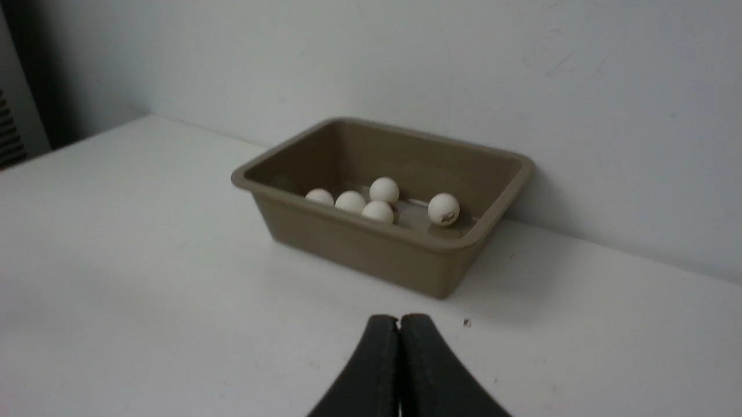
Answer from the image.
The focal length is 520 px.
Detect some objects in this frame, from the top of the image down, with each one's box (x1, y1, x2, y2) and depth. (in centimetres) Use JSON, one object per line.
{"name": "brown plastic bin", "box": [232, 118, 534, 298], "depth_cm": 77.5}
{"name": "white ball", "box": [369, 177, 400, 203], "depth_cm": 70.4}
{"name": "white ball", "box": [305, 188, 334, 206], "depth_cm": 68.7}
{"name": "white ball", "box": [334, 191, 366, 214], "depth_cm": 67.7}
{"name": "white ball", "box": [428, 193, 460, 226], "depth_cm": 66.0}
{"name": "white ball", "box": [362, 201, 394, 224], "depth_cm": 64.2}

